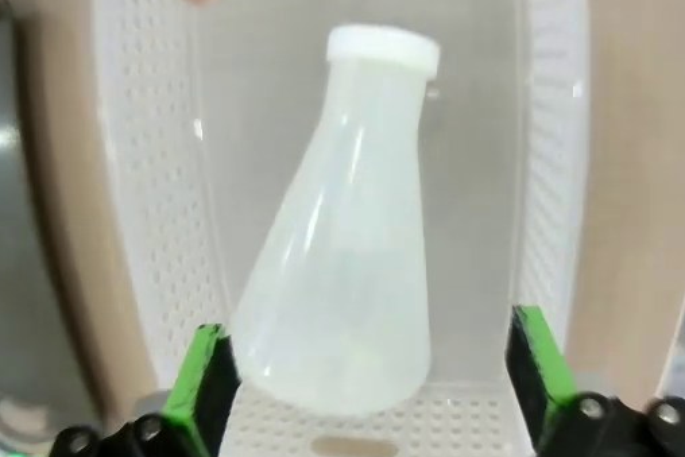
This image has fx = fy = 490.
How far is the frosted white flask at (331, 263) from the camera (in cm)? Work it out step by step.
True span ≈ 17.4 cm
Edge pixels: (327, 414), (339, 27)
Span in the image = sqrt((339 - 327)^2 + (414 - 27)^2) = 387 px
Distance from the camera = focal length * true span / span in the image = 490 * 17.4 / 387 = 22.0 cm
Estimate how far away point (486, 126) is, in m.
0.255
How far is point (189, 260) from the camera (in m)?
0.274
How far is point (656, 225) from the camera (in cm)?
25.6
